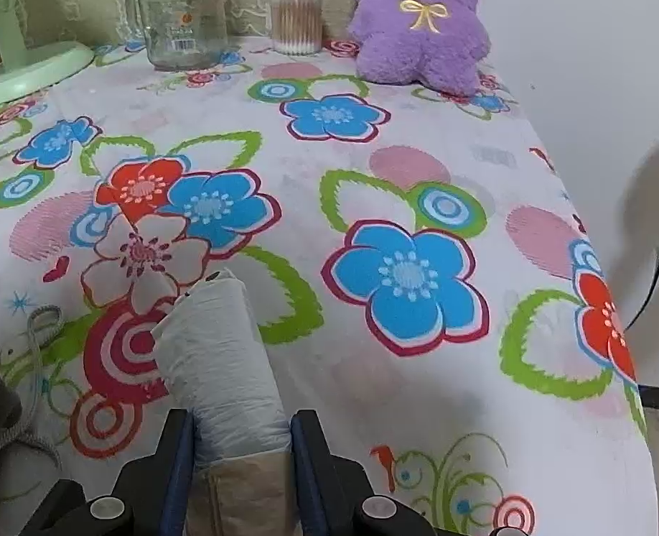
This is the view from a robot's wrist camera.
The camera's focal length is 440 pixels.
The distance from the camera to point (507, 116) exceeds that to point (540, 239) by one hundred twenty-six millimetres.
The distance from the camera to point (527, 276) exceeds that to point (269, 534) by one hundred nineteen millimetres.
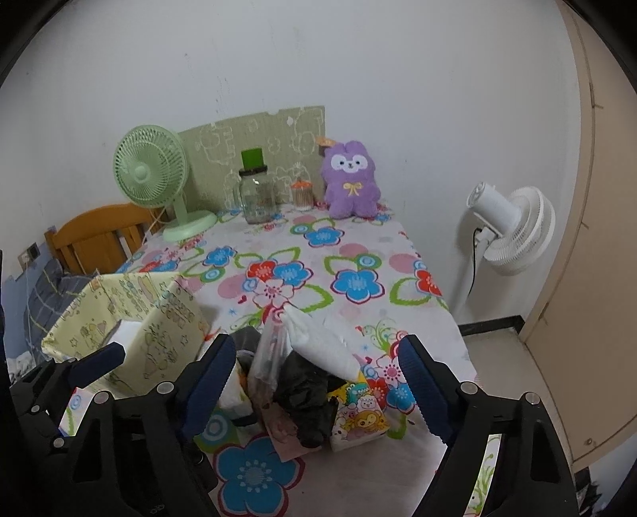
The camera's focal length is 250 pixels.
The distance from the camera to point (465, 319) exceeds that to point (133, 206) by three hundred forty-four millimetres.
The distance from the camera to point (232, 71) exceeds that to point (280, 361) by two hundred sixty millimetres.
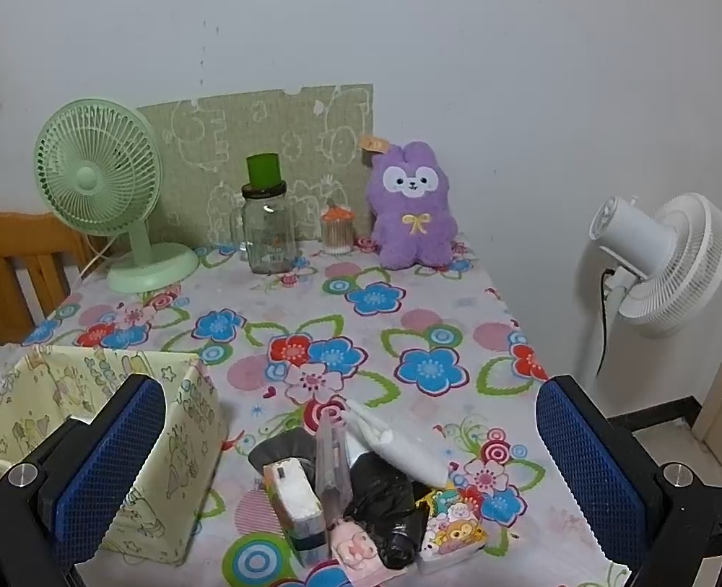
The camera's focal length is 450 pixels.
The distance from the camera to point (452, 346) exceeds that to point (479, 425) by one hundred eighteen millimetres.
